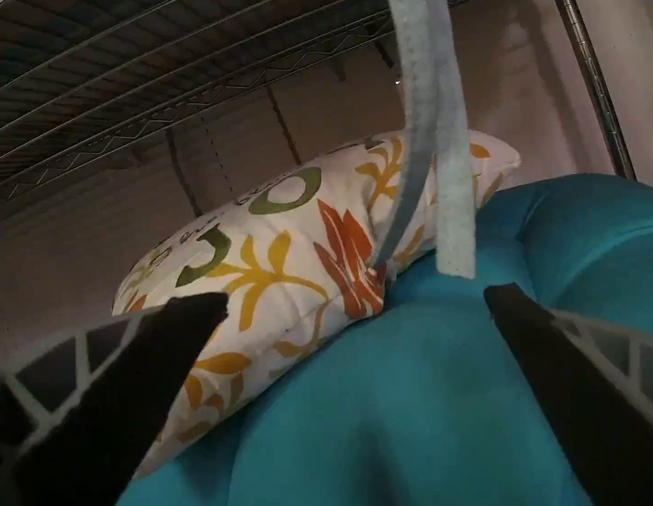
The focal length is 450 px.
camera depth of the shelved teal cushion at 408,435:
19.9 cm.
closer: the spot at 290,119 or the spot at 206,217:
The spot at 206,217.
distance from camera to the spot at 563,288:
27.7 cm.
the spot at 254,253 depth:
24.6 cm.
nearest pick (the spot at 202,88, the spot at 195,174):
The spot at 202,88.
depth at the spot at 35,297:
84.4 cm.
